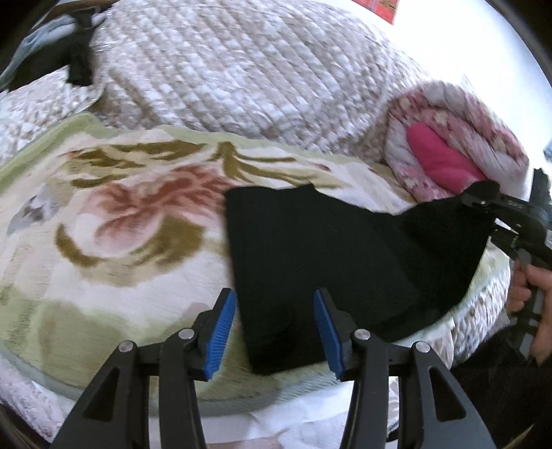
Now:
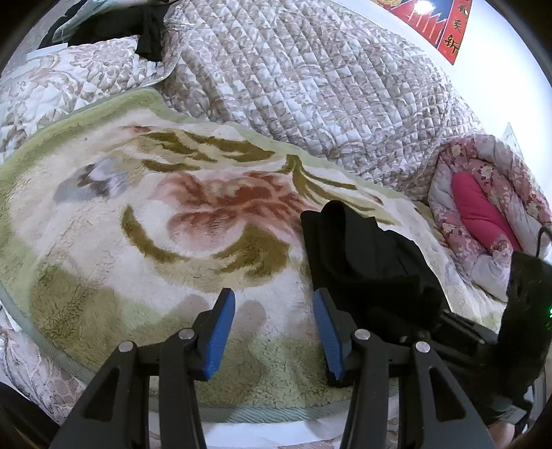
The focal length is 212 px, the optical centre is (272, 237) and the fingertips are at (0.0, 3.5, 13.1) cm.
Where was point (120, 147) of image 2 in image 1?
[55, 174]
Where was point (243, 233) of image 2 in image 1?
[160, 226]
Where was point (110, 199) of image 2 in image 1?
[45, 221]
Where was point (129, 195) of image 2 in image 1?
[60, 214]
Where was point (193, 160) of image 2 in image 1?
[120, 169]
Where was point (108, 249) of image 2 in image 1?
[46, 265]
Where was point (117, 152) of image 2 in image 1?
[52, 179]
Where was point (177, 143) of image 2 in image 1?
[104, 157]
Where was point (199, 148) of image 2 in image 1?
[126, 157]
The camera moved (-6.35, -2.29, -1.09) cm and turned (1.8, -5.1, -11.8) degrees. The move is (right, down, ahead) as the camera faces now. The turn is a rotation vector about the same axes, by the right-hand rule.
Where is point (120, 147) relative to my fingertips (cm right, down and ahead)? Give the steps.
Same point in image 1: (55, 174)
Lens distortion: too large to triangulate
Depth by eye: about 19.4 cm
Right of the camera: about -18.6 cm
Down from the camera: about -11.1 cm
Offset = (right, down, depth) - fingertips = (-18.6, -11.1, 19.4) - (0.0, 3.5, 13.1) = (-18.6, -14.6, 6.3) cm
Between the fingers? no
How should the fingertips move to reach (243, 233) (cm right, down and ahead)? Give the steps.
Same point in image 1: (160, 226)
Lens distortion: too large to triangulate
Depth by eye: about 21.4 cm
Right of the camera = (x - centre x) * depth / focal length = (243 - 272) * 21.4 / 212 = -2.9 cm
Down from the camera = (y - centre y) * depth / focal length = (233 - 237) * 21.4 / 212 = -0.4 cm
Offset = (right, down, depth) - fingertips = (-2.9, -0.4, 21.4) - (0.0, 3.5, 13.1) = (-2.9, -3.9, 8.3) cm
Between the fingers? no
